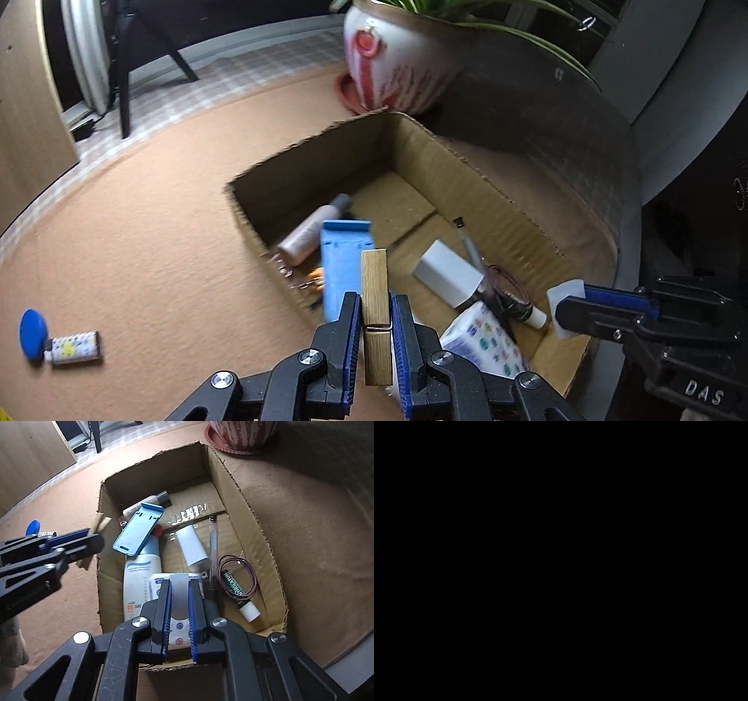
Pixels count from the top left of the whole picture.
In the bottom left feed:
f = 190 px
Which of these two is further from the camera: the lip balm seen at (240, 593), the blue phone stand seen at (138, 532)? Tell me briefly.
The blue phone stand is the more distant one.
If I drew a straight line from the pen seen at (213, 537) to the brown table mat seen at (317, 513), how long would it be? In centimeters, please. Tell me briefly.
Close to 16.0 cm.
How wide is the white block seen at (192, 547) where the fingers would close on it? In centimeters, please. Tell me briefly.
It's about 2.4 cm across.
